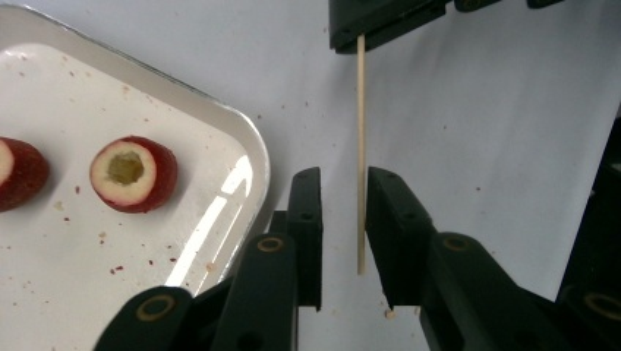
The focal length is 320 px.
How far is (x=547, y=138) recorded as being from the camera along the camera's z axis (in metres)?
0.154

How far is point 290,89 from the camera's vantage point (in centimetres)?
15.2

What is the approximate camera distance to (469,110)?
0.155m

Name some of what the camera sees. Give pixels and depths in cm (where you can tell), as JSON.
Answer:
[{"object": "skewer", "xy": [362, 146]}, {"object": "small white tray", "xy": [252, 146], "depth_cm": 13.8}]

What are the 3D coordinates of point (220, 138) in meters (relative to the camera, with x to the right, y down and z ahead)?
(-0.041, -0.017, 0.144)

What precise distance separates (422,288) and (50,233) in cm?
15.0

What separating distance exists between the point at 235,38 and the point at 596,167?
18.6 centimetres

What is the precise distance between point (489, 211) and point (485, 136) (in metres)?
0.036

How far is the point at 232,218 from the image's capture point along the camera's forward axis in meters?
0.140

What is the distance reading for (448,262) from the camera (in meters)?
0.063

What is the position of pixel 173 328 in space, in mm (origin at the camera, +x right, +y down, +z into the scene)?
(-23, 25, 52)

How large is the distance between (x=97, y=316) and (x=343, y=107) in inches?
5.53

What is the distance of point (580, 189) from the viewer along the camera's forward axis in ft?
0.496

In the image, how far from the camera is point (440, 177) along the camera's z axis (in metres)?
0.150

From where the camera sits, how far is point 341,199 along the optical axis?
0.146 metres
